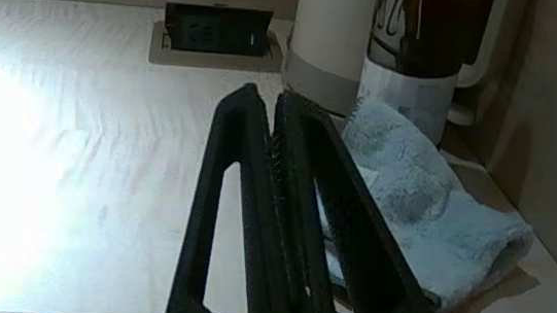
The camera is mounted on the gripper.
How much farther the surface at <28, 124> is than the cloth near <437, 215> from the camera: 8 cm.
How much farther the surface at <204, 20> is than the kettle near <344, 20> from the camera: 17 cm.
How much farther the surface at <215, 74> is than the surface at <73, 211> from the camera: 22 cm.
How much farther the surface at <167, 24> is than the surface at <537, 84> from the camera: 23 cm.
Looking through the camera, the surface at <74, 244> is about 38 cm away.
In the real scene, the cloth near <437, 215> and the kettle near <344, 20> are separated by 18 cm, point to point.
